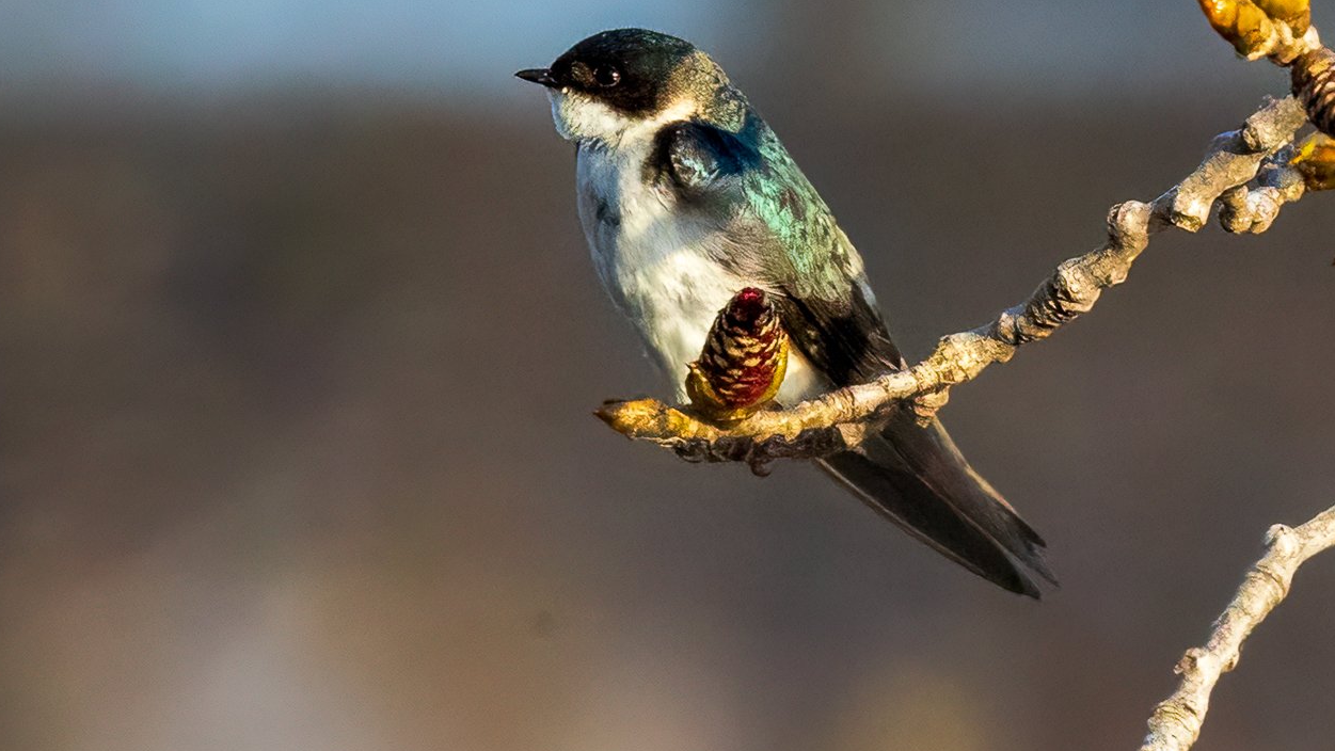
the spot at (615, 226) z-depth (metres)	0.506
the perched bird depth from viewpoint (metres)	0.496
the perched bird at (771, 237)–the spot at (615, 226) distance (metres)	0.029
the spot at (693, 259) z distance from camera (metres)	0.495
